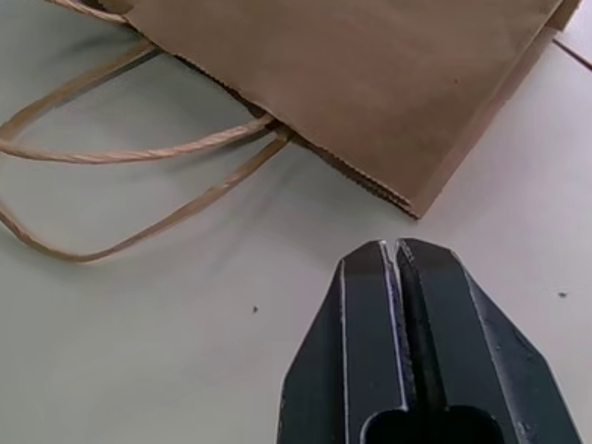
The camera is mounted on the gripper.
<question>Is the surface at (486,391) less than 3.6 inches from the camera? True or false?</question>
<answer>True</answer>
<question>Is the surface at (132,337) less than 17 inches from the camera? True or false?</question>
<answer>True</answer>
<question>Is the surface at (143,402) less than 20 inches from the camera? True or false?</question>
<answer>True</answer>
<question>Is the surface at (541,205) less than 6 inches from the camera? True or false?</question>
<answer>False</answer>
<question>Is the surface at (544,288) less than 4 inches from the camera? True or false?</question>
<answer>False</answer>
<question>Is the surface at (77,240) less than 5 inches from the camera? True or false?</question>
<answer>False</answer>
